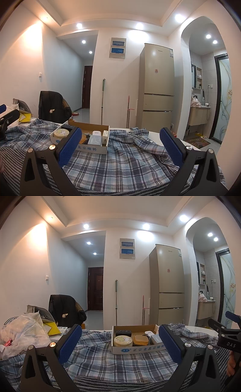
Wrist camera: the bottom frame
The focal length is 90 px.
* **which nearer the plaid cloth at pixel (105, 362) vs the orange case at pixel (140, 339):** plaid cloth
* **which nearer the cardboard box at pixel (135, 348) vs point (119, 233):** cardboard box at pixel (135, 348)
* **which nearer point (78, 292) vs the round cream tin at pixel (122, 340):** round cream tin at pixel (122, 340)
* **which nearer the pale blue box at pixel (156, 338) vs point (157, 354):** point (157, 354)
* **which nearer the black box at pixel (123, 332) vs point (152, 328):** black box at pixel (123, 332)
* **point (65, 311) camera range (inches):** 51
